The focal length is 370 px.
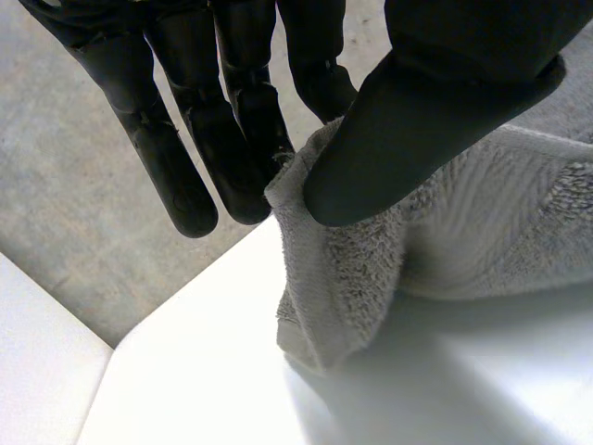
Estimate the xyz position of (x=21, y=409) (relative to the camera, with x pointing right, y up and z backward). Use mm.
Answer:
(-305, -203, -399)

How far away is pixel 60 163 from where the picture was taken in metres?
0.56

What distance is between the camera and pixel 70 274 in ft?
1.94

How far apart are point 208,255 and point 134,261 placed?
12.3 centimetres

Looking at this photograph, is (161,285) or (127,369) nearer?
(127,369)

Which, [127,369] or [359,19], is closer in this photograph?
[127,369]

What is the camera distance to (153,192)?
1.970 feet

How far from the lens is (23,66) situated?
20.45 inches

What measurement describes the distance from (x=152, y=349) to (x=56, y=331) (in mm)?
162

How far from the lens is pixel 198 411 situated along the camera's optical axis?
1.017 ft

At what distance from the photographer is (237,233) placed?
0.65 m

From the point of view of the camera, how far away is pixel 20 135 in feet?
1.76

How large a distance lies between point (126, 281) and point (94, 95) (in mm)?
301

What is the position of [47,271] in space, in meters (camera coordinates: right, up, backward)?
(-0.403, -0.074, -0.582)

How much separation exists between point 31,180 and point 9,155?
4.4 centimetres

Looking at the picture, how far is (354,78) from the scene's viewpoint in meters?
0.65

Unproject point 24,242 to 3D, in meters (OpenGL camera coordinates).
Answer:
(-0.428, -0.026, -0.565)

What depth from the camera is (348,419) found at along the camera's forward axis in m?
0.21

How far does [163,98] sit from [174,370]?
0.41 m

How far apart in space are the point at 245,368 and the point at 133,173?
40.4 cm
